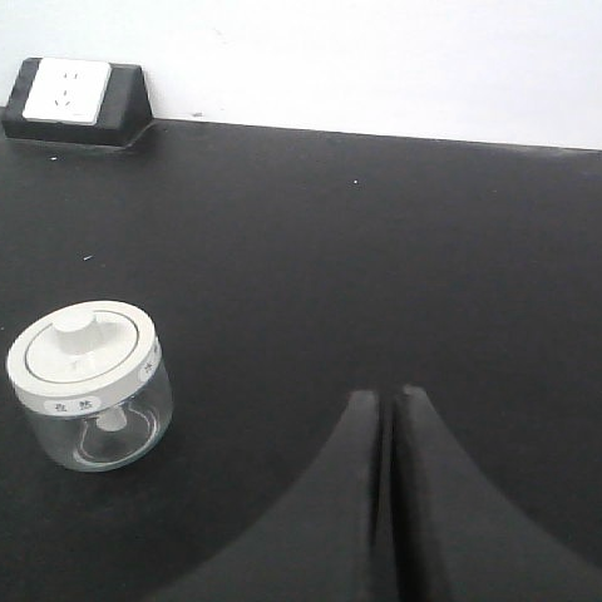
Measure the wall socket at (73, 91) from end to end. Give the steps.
Real span ≈ 8.6 cm
Edge pixels: (32, 88), (103, 94)
Span in the image = √((103 - 32)² + (94 - 88)²) = 71 px
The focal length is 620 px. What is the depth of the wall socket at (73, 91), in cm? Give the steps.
Distance from the camera = focal length · real span / span in the image = 620 · 8.6 / 71 = 75.1 cm
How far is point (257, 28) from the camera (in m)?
0.73
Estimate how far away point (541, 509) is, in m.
0.38
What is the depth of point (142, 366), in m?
0.35
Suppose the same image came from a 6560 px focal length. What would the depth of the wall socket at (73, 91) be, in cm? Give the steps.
Distance from the camera = focal length · real span / span in the image = 6560 · 8.6 / 71 = 794.6 cm
